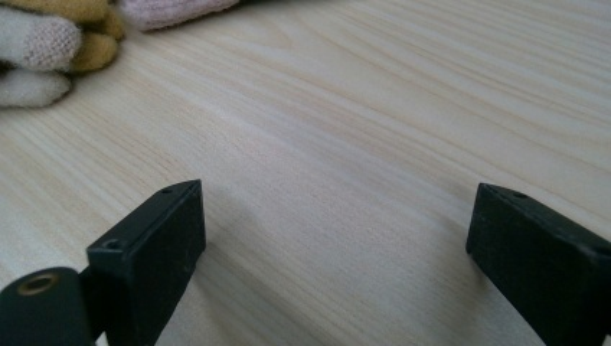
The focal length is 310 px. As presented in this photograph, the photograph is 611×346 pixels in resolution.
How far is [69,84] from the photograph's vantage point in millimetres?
132

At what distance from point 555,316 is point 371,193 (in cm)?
5.9

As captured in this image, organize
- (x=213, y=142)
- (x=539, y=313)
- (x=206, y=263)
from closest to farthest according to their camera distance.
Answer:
(x=539, y=313) < (x=206, y=263) < (x=213, y=142)

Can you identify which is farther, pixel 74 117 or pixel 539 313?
pixel 74 117

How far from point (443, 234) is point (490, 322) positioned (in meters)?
0.028

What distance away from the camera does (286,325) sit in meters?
0.091

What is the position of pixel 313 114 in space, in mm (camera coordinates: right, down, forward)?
(4, -24, 126)

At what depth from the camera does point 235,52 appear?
0.143 m

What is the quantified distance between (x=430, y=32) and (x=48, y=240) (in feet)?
0.580

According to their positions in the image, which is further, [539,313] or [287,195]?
[287,195]

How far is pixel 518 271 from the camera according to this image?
0.071 meters

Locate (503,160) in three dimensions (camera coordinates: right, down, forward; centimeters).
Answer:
(7.5, -0.5, 11.6)

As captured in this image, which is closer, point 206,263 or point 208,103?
point 206,263

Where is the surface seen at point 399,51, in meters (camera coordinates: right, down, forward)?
(0.044, -0.057, 0.144)

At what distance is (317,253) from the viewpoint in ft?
0.330

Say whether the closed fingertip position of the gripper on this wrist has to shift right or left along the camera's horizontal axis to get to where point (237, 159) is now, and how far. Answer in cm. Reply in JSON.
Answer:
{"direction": "left", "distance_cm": 3.4}

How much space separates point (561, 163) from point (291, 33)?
0.124m

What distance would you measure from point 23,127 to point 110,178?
0.153 feet

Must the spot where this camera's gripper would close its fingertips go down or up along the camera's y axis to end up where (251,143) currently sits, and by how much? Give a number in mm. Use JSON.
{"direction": "up", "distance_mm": 20}

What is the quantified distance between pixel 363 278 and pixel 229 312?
42 millimetres

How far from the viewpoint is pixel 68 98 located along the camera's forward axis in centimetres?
13.0

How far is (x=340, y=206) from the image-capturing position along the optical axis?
10.8 cm

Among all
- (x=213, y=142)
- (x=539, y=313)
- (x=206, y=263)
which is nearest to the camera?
(x=539, y=313)

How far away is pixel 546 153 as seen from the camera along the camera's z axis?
4.63 inches

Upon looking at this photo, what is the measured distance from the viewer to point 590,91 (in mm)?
132

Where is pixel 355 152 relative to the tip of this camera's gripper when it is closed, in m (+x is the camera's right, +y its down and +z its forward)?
(0.010, -0.016, 0.006)

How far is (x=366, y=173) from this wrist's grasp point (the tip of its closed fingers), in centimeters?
1.6
